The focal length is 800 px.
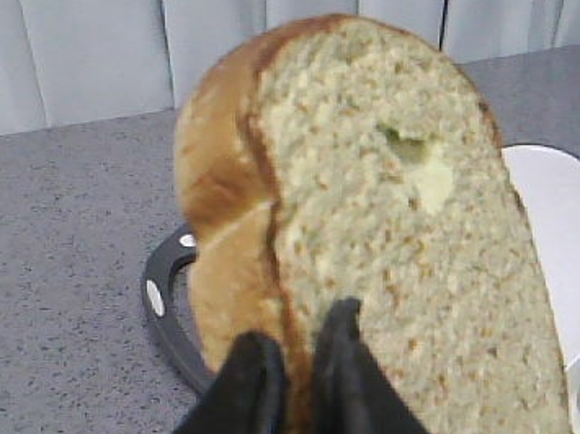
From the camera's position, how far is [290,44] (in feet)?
0.421

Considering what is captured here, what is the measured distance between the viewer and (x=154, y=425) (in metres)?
0.431

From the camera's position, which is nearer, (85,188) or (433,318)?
(433,318)

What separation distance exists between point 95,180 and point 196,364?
0.823 feet

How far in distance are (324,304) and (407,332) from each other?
0.021 m

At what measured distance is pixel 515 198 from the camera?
17.0 centimetres

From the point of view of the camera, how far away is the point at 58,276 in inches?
21.40

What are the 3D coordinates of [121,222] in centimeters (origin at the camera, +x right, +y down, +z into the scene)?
(-12.5, 0.4, 59.7)

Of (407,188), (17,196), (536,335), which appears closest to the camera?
(407,188)

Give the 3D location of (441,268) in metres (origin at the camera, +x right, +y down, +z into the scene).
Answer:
(0.027, 0.009, 0.144)

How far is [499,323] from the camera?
0.153m

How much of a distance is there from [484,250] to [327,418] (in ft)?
0.224

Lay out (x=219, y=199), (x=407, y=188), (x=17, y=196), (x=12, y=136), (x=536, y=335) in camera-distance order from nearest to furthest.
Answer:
1. (x=219, y=199)
2. (x=407, y=188)
3. (x=536, y=335)
4. (x=17, y=196)
5. (x=12, y=136)

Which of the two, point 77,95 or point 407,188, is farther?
point 77,95

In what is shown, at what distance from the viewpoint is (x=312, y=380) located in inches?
4.33

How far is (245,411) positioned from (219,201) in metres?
0.040

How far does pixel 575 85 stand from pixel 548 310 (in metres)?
0.667

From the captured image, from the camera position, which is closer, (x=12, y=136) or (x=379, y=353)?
(x=379, y=353)

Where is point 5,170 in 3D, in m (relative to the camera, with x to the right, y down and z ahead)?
(-0.233, -0.038, 0.667)

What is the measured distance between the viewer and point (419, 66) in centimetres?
15.4

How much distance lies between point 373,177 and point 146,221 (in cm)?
47.7

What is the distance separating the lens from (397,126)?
0.144 m

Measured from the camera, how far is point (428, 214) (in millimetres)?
144
